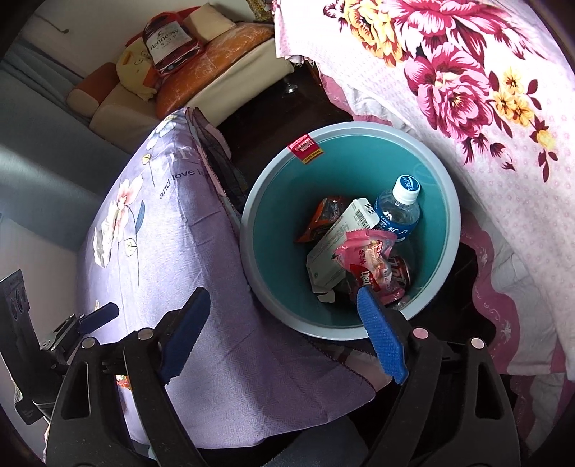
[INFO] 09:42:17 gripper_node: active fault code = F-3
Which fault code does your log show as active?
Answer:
The active fault code is F-3.
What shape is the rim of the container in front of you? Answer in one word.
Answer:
Round
Estimate the camera's range to the point at x=127, y=172. Answer in meters. Tell me briefly.
Answer:
Depth: 0.416 meters.
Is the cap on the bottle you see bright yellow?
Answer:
No, the bottle's cap is blue.
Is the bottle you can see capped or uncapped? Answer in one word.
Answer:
Capped
Is the spot located at x=372, y=264 set back farther from the camera than the point at x=373, y=378? (yes/no)
Answer:
Yes.
So how far away from us is the orange packet located at x=323, y=217 in this picture? Answer in meters. Answer in a sentence.
Answer:
I'd estimate 0.319 meters.
